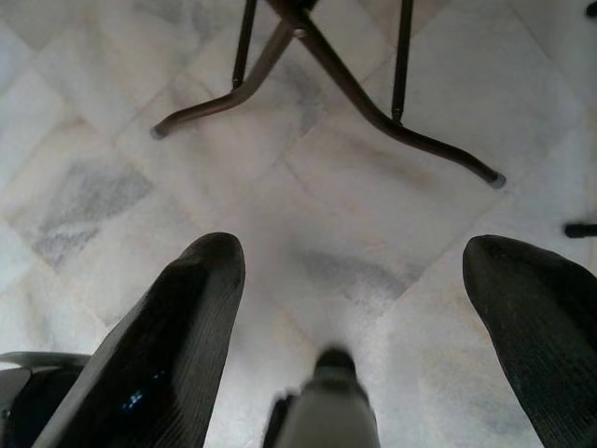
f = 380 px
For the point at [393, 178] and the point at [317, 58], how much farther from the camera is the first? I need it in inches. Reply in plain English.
10.7 in more distance.
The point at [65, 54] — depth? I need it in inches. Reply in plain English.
32.8 in from the camera.
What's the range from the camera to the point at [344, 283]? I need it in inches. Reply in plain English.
I'd say 25.5 in.
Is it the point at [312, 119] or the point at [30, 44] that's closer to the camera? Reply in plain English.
Pretty sure it's the point at [312, 119].
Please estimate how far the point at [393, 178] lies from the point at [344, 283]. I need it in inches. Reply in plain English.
8.1 in or so.
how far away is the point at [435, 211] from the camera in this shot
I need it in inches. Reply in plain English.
Roughly 25.9 in.
